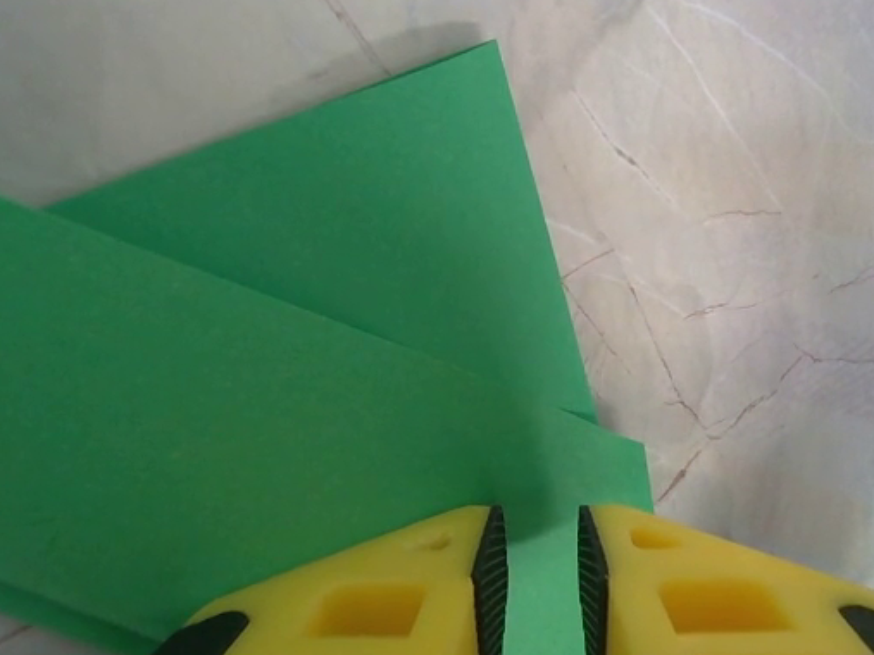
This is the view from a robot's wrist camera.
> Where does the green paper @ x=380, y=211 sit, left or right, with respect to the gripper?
Left
